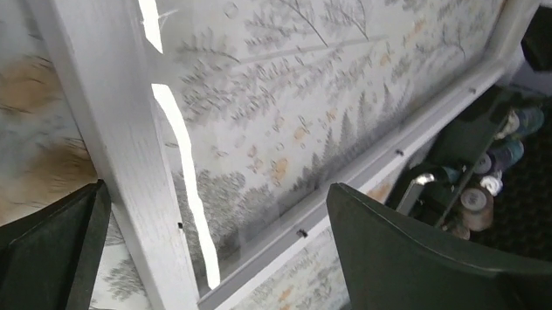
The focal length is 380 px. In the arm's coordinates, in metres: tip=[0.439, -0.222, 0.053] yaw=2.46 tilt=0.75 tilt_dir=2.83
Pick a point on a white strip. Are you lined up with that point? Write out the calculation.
White strip: pixel (162, 93)
Spot straight below the gripper: (169, 145)
Error right in the picture ≈ -0.001 m
Error up in the picture ≈ 0.027 m
Picture right, in the arm's axes = (cos(yaw), sin(yaw)) = (cos(2.46), sin(2.46)) = (-0.777, 0.630)
Picture up, in the arm's axes = (-sin(yaw), cos(yaw)) = (-0.630, -0.777)
Move = error right · picture right + error up · picture up = -0.001 · (-0.777, 0.630) + 0.027 · (-0.630, -0.777) = (-0.016, -0.022) m
Goal = tip + move = (0.439, -0.222) + (-0.016, -0.022) = (0.423, -0.244) m
Length of the move = √((-0.016)² + (-0.022)²) = 0.027 m
Lined up (within 0.02 m)? 0.027 ≥ 0.02, so no
